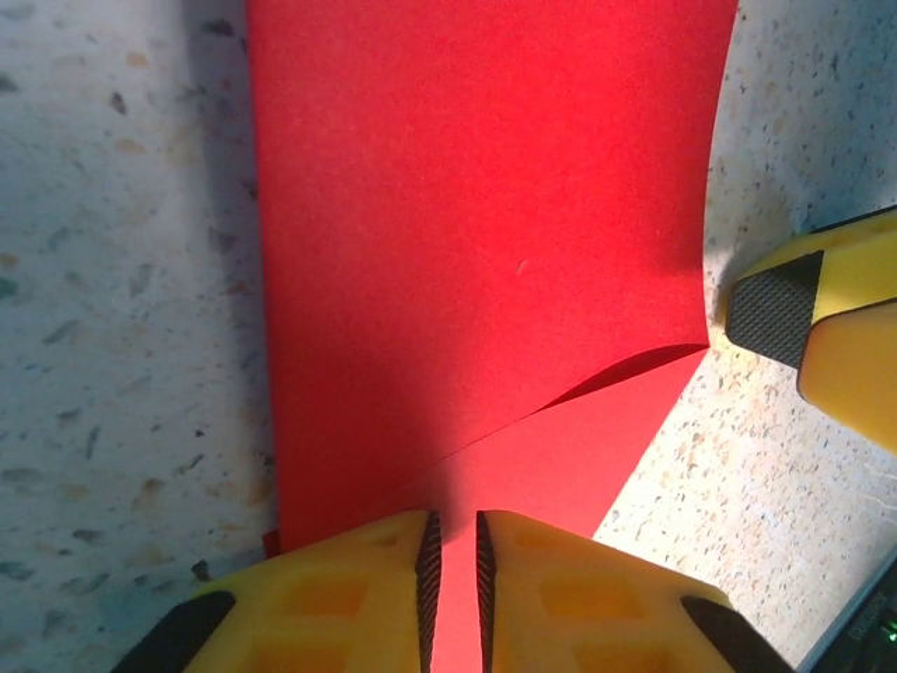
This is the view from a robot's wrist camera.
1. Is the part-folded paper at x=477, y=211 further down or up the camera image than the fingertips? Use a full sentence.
The part-folded paper at x=477, y=211 is further up in the camera image.
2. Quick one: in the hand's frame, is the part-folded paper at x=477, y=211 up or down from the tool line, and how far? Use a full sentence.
The TCP, moving up or down in the gripper's frame to center on the part-folded paper at x=477, y=211, needs to go 53 mm up.
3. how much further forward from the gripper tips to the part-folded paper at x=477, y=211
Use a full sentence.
The approach-axis offset between the TCP and the part-folded paper at x=477, y=211 is 13 mm.
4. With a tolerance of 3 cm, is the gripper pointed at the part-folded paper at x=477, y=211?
No
